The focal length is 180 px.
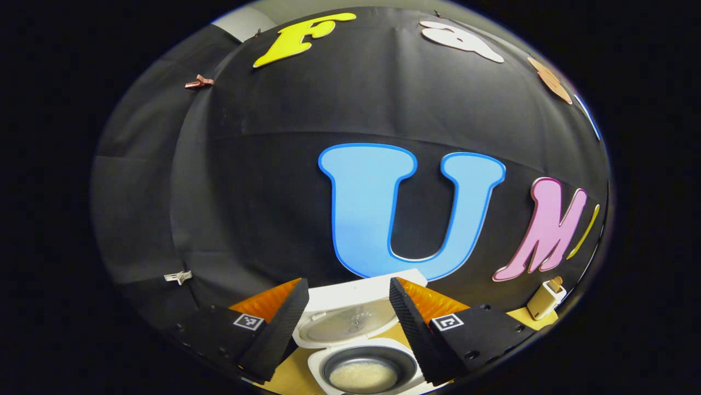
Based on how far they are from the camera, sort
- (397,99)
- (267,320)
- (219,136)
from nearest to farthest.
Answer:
(267,320) → (397,99) → (219,136)

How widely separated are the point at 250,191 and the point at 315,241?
7.78 inches

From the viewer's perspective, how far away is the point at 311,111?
0.287 metres

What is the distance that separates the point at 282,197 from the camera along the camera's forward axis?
0.340 meters

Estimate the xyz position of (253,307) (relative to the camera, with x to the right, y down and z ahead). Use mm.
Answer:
(-62, 77, 82)

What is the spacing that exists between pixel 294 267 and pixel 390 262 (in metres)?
0.230

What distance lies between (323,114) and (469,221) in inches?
13.71

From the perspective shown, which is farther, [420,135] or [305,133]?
[305,133]

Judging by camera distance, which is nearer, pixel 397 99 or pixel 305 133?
pixel 397 99

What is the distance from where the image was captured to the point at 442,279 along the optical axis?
31.4 cm

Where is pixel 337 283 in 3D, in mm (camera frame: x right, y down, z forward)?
(-29, 216, 374)

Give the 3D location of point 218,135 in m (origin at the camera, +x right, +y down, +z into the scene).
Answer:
(-0.352, -0.204, 0.338)

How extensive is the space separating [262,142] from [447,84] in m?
0.398

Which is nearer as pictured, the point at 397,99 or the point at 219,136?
the point at 397,99

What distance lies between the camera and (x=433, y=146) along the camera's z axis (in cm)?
25.6

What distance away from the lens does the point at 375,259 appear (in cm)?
32.7

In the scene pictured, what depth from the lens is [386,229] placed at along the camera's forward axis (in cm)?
30.8

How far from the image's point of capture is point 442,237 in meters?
0.289

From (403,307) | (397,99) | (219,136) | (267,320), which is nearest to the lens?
(267,320)

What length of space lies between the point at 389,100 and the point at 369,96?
0.116ft

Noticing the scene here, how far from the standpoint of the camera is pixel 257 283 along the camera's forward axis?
44.2cm

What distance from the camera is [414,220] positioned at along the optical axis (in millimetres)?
293

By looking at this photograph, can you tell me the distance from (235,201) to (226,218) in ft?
0.235
